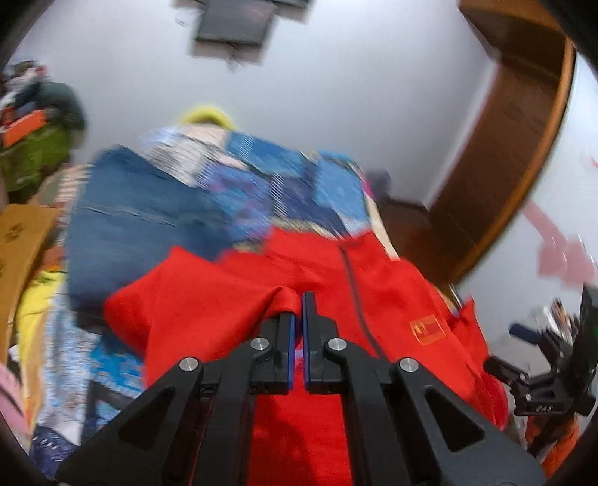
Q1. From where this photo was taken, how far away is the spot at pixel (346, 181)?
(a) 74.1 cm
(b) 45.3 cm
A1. a

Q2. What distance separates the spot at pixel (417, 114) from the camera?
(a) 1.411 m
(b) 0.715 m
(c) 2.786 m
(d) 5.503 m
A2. a

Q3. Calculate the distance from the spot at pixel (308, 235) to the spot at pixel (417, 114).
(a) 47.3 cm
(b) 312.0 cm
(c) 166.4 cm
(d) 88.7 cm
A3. c

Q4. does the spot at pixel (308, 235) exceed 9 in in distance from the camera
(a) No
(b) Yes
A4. b

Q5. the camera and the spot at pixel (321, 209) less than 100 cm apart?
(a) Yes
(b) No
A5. a

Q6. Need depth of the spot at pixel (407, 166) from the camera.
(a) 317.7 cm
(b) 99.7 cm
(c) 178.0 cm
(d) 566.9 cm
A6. c

